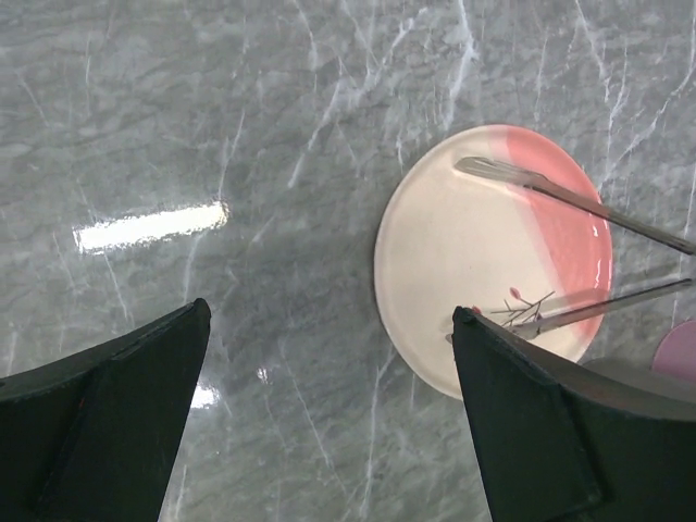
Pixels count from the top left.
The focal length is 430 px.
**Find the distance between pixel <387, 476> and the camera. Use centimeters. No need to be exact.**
32

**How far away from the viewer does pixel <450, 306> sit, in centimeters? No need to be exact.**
32

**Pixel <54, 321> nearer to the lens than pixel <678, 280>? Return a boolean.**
true

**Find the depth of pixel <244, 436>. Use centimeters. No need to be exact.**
29

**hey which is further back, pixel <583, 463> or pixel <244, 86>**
pixel <244, 86>

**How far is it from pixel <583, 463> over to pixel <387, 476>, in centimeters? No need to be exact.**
28

